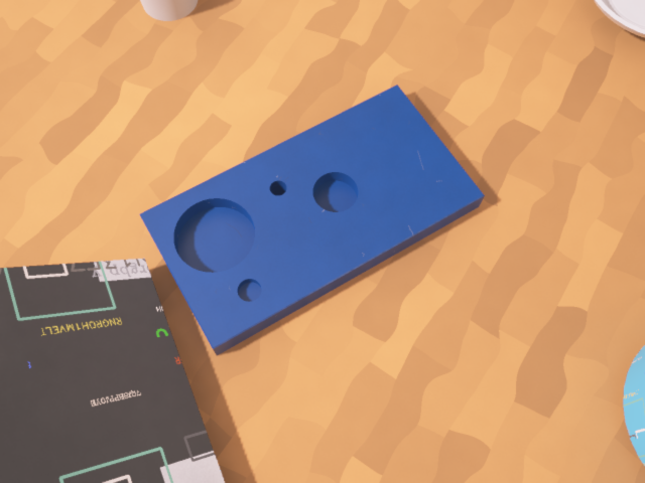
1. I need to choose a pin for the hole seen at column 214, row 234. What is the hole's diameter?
3.8 cm
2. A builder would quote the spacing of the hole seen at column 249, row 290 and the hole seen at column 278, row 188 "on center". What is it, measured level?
5.3 cm
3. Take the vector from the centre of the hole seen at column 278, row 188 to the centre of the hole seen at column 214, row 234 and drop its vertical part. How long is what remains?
3.8 cm
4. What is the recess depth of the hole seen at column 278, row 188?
1.1 cm
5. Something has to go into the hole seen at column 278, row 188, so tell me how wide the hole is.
0.8 cm
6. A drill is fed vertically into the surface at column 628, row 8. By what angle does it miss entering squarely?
0°
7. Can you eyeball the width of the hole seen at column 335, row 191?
2.2 cm
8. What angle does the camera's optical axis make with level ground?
67°
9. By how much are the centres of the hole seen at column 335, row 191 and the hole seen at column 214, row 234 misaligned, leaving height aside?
6.1 cm
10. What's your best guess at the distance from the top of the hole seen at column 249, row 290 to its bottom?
0.5 cm
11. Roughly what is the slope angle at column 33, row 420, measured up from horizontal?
38°
